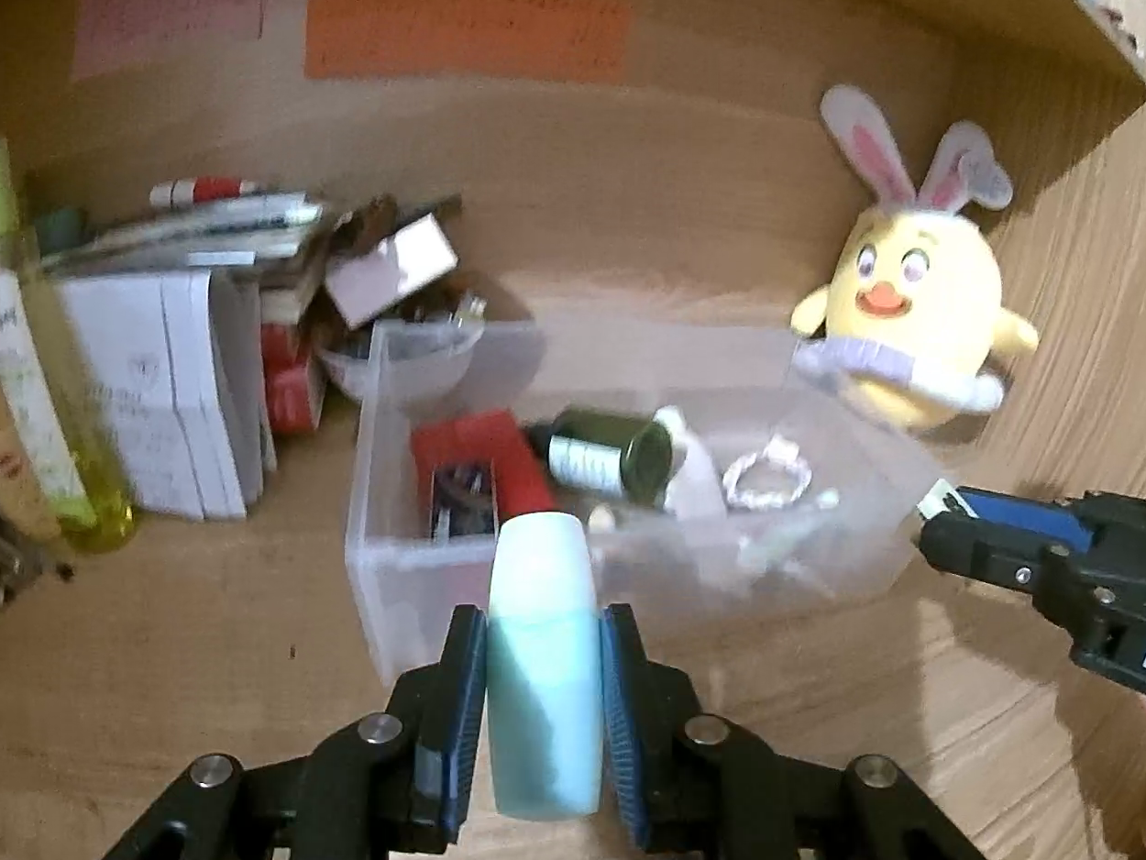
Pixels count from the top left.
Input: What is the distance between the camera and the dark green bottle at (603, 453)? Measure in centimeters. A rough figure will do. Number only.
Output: 26
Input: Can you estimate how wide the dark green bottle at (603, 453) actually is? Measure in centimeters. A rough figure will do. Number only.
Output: 4
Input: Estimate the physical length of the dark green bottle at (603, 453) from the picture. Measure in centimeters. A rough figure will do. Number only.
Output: 8
